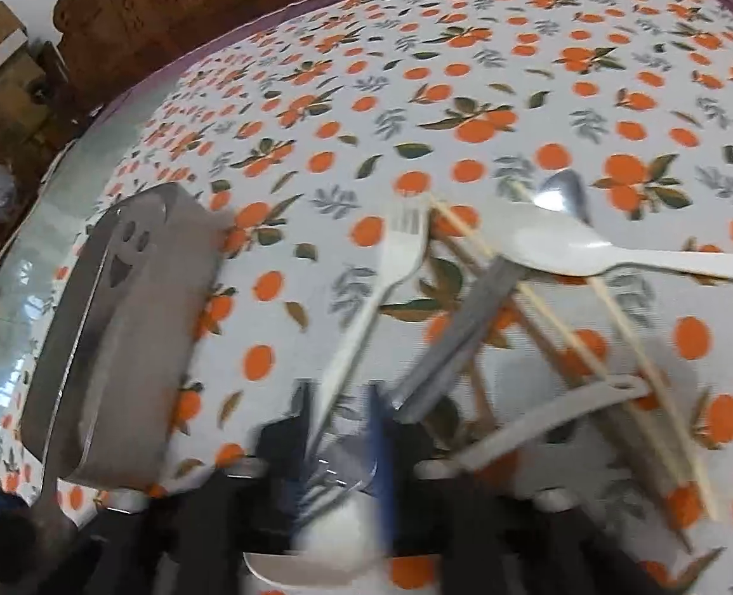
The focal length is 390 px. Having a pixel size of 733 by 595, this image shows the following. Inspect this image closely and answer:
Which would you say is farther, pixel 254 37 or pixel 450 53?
pixel 254 37

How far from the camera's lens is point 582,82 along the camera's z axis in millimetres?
219

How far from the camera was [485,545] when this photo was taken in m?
0.058

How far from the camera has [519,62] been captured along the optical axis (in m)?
0.251

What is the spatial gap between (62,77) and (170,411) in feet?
6.908

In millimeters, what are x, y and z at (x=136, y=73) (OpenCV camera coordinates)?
(-983, -982, 1278)

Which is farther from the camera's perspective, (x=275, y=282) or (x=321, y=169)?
(x=321, y=169)

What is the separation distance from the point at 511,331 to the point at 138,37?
1757mm

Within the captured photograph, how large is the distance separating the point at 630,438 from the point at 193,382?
231 mm

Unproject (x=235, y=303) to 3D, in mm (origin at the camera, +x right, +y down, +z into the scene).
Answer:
(-82, 4, 235)

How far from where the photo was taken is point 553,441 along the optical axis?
0.445 feet

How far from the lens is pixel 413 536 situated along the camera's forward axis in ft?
0.221

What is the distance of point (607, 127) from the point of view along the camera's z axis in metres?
0.194

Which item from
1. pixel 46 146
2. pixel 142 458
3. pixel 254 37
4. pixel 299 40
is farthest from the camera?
pixel 46 146

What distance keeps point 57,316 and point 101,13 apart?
1711 mm

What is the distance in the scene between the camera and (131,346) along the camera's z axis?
0.611 feet

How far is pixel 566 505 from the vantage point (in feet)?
0.218

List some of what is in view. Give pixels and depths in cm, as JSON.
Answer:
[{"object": "steel tray", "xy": [120, 339], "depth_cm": 18.0}, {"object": "metal spoon", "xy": [469, 326], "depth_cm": 16.9}, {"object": "white fork", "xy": [374, 301], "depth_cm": 19.8}, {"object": "white spoon", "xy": [584, 250], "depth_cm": 15.6}]
